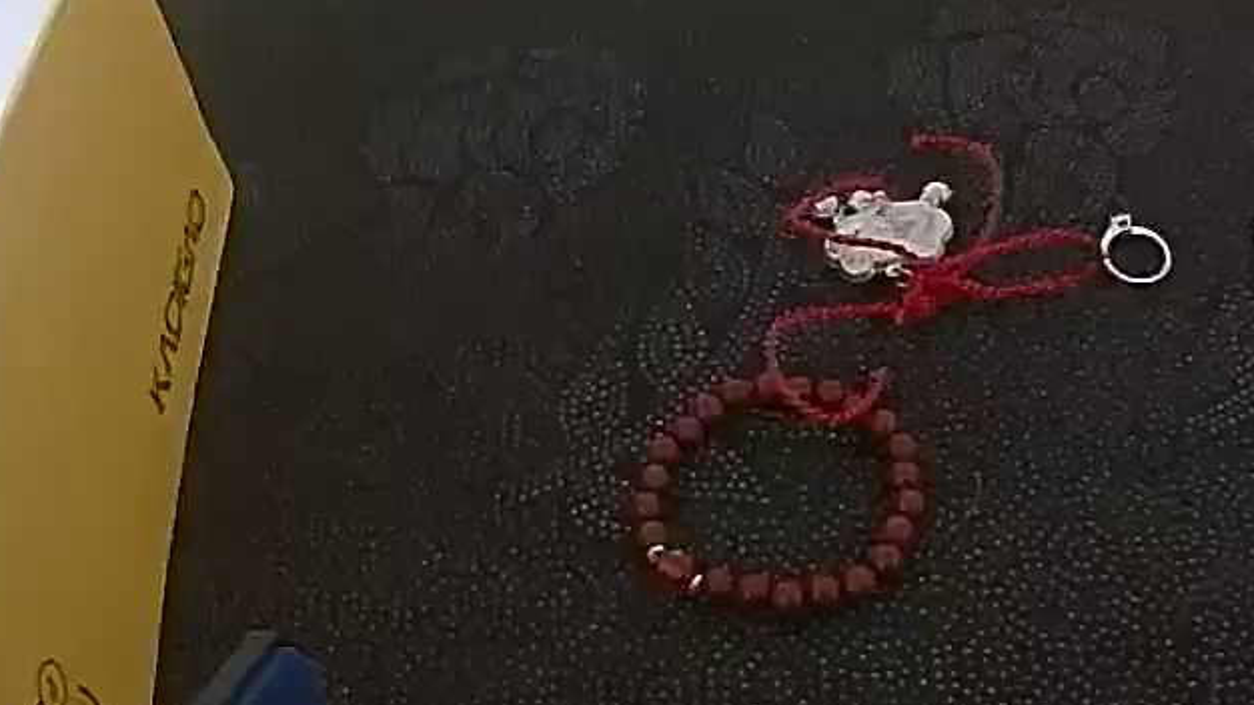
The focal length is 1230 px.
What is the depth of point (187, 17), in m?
0.423
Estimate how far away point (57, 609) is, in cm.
20.2
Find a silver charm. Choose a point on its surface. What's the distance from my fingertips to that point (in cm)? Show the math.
Where the fingertips would meet: at (808, 606), depth ≈ 13.1 cm
Silver charm: at (880, 231), depth ≈ 32.2 cm
Ahead = object depth - fingertip depth = 32.2 - 13.1 = 19.1 cm
Right of the fingertips ≈ 1.8 cm
Down from the fingertips ≈ -4.9 cm
Total distance = sqrt(ahead^2 + right^2 + down^2) = sqrt(19.1^2 + 1.8^2 + (-4.9)^2) = 19.8 cm
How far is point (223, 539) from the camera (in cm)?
27.0
